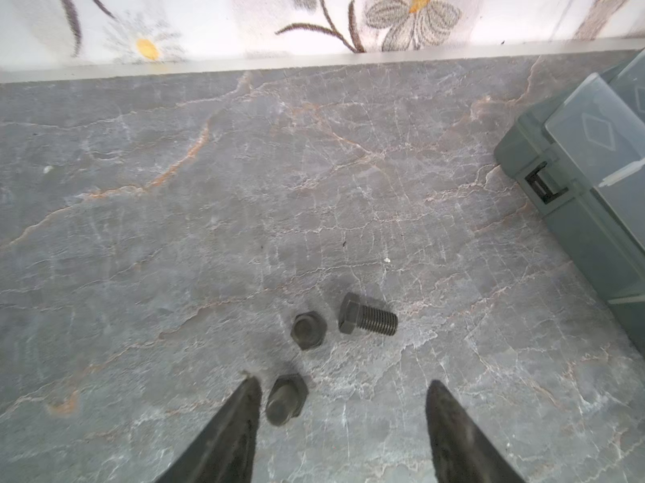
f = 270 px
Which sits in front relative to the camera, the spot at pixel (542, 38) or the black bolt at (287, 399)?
The black bolt at (287, 399)
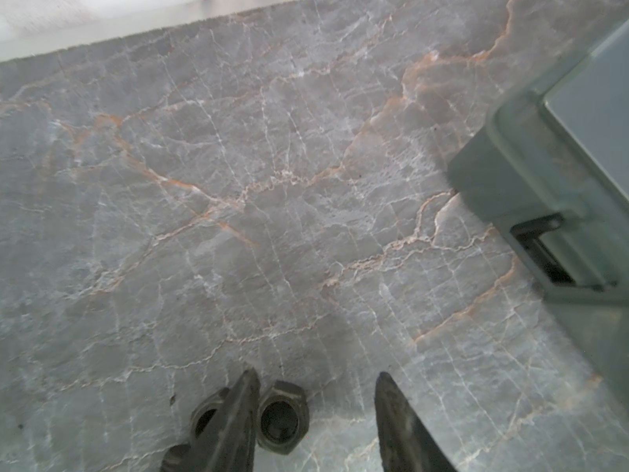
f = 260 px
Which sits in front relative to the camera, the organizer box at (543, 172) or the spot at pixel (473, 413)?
The organizer box at (543, 172)
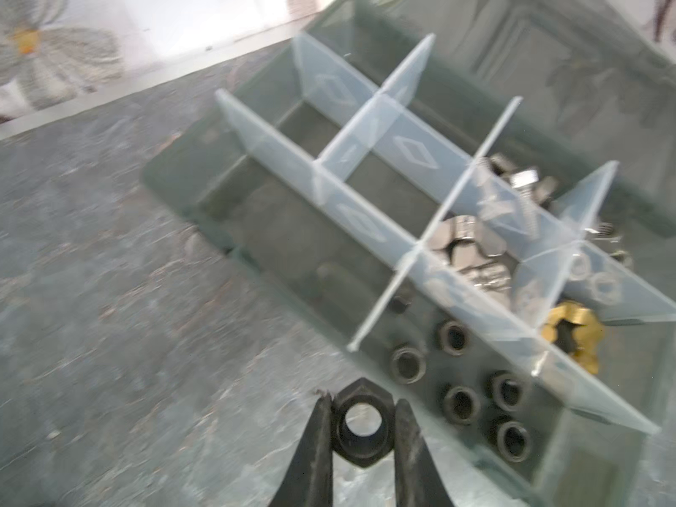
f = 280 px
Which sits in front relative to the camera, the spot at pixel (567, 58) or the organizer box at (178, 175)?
The organizer box at (178, 175)
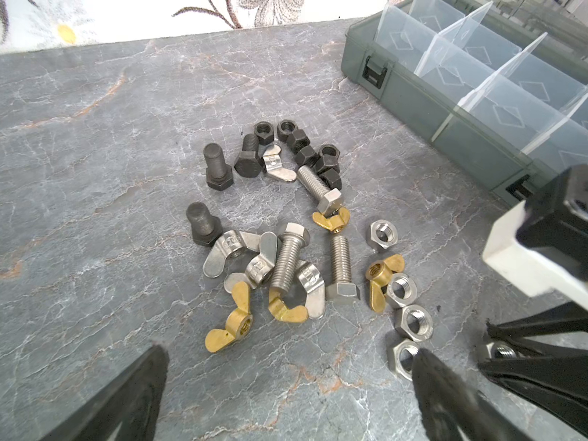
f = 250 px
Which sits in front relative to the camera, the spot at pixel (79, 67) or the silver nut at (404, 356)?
The silver nut at (404, 356)
